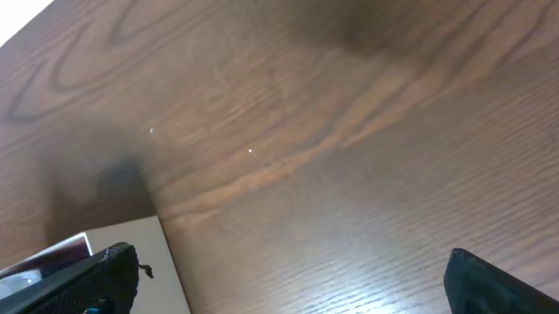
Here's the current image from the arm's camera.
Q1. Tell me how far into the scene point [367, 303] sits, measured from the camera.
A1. ~0.282 meters.

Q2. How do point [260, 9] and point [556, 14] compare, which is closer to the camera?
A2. Point [556, 14].

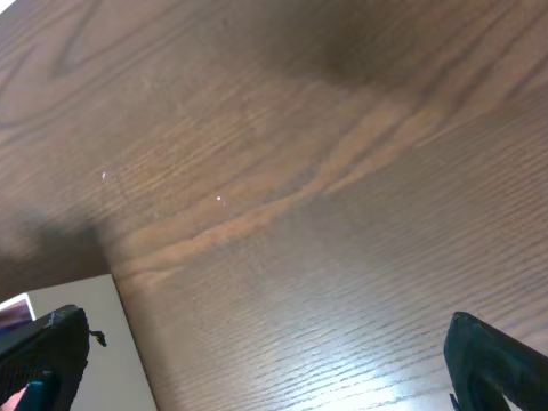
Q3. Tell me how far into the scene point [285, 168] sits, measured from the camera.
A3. ~0.307 meters.

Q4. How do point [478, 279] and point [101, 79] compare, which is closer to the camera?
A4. Point [478, 279].

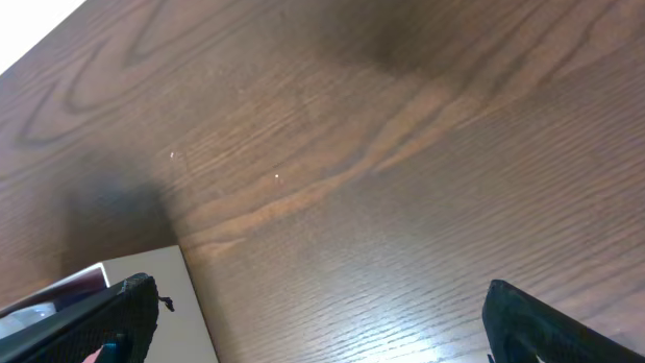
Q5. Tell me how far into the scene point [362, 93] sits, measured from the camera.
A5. ~0.302 meters.

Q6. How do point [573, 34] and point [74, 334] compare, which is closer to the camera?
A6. Point [74, 334].

